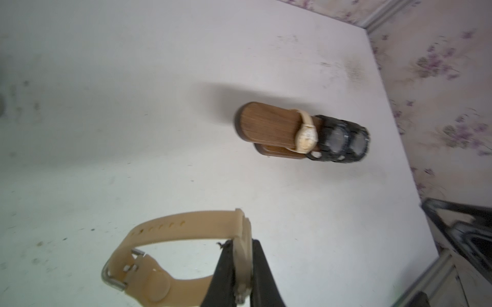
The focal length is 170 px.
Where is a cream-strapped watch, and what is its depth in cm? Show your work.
Pixel: (306, 136)
Endpoints: (301, 153), (306, 112)
Size in the image = sqrt((306 - 301)^2 + (153 - 112)^2) = 41 px
True size: about 5.7 cm
Depth = focal length * true size / size in the image = 170 * 5.7 / 41 = 23.6 cm
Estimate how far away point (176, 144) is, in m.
0.253
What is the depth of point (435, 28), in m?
0.504
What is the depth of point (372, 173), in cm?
44.6
